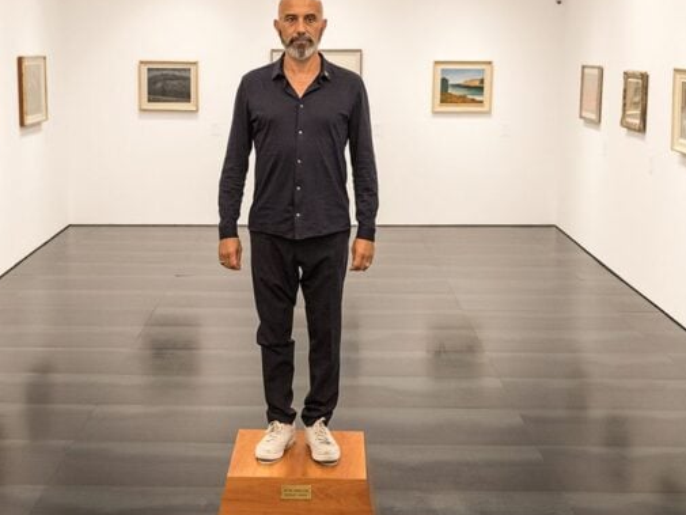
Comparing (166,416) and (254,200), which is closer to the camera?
(254,200)

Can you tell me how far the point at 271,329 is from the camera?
203 inches

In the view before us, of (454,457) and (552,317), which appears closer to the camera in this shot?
(454,457)

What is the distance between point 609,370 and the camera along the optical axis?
26.9ft

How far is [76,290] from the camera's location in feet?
34.9

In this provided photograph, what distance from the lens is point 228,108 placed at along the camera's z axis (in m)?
14.6

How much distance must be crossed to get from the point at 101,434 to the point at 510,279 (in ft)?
19.0

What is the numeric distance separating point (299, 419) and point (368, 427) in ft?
1.44

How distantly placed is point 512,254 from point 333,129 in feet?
26.4

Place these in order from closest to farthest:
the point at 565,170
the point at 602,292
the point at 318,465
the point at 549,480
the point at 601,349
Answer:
the point at 318,465
the point at 549,480
the point at 601,349
the point at 602,292
the point at 565,170

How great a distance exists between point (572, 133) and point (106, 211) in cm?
623

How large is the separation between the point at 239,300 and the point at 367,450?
3.97 metres

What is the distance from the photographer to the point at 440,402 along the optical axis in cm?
739

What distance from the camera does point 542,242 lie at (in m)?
13.8

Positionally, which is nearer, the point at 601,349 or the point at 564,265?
the point at 601,349

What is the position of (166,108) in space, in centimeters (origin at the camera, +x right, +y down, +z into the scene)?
(-235, -199, 1459)

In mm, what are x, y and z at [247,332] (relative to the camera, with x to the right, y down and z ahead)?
(-780, 612, 9080)

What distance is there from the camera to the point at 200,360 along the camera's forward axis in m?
8.25

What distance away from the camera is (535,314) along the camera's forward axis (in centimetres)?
990

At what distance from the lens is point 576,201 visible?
1394 cm

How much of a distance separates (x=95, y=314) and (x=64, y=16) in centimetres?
614

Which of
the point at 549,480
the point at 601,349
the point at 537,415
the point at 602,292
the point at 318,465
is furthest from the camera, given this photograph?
the point at 602,292

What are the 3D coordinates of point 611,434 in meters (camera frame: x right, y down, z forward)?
(1.63, 1.07, 6.83)
